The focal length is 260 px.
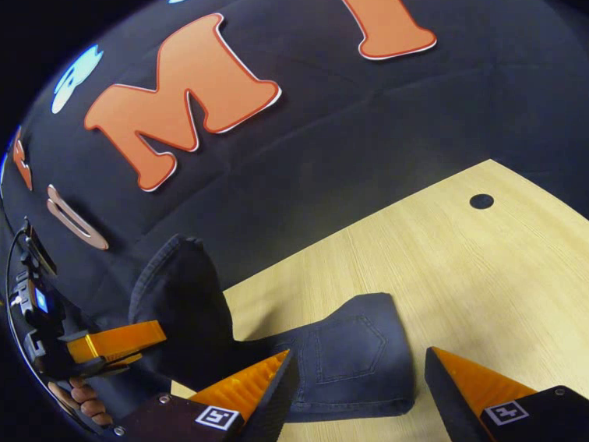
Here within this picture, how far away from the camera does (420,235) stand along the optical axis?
0.44 meters

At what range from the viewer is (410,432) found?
0.17 metres

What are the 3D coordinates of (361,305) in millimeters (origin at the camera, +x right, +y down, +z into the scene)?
(99, 147, 350)

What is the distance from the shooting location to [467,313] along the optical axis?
258 mm

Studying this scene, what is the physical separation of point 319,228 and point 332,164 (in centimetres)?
18.2

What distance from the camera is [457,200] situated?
43.8cm

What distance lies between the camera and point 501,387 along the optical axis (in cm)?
5.7

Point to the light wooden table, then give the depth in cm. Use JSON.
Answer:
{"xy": [516, 291], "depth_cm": 22.8}

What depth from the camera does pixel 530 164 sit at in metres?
0.43

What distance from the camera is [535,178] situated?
1.463 feet

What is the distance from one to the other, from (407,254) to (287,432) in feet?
1.38

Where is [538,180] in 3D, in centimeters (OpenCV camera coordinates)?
(66.4, -16.6, 44.3)

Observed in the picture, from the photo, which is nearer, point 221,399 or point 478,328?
point 221,399

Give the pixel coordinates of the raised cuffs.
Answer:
(181,298)

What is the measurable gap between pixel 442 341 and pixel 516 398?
251 millimetres

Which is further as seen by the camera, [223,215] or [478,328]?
[223,215]

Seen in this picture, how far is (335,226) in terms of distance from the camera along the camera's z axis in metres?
0.58

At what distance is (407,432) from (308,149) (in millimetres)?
527

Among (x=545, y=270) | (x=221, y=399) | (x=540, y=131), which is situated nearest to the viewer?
(x=221, y=399)
